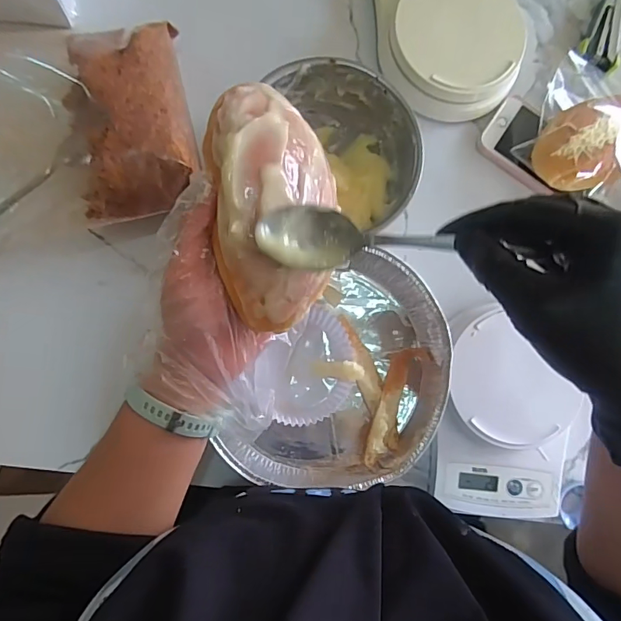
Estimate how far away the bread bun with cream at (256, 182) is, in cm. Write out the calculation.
Edges: (257, 83), (282, 332)
True span ≈ 14.4 cm
Span in pixels = √((282 - 257)² + (332 - 83)²) = 250 px
Focal length ≈ 460 px
Distance = focal length × true span / span in pixels = 460 × 14.4 / 250 = 26.5 cm
